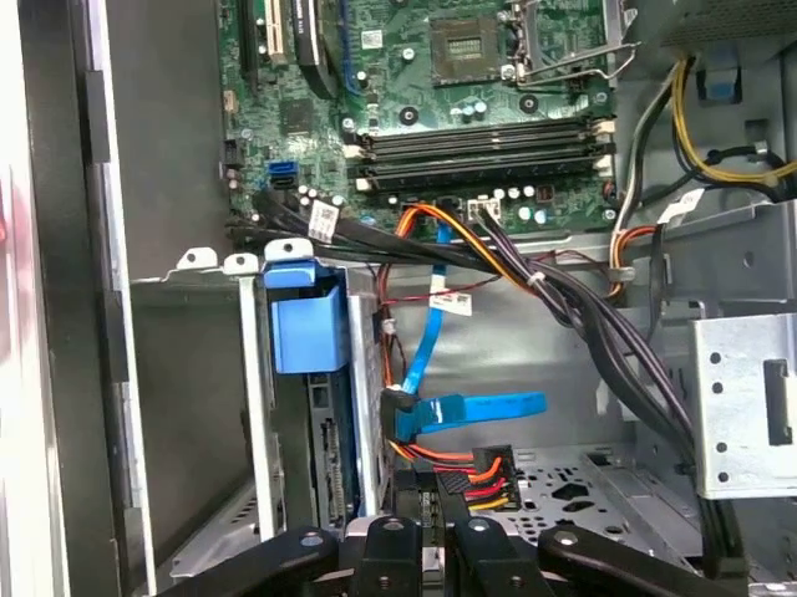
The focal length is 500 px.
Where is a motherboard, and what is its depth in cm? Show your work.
Position in the image: (371, 108)
Endpoints: (224, 117), (612, 117)
Span in the image = 612 − 224 = 388 px
Actual span ≈ 24.2 cm
Depth = focal length × actual span ÷ span in the image = 500 × 24.2 ÷ 388 = 31.2 cm
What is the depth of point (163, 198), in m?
0.226
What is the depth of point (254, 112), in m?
0.318
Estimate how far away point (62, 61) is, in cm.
16.3
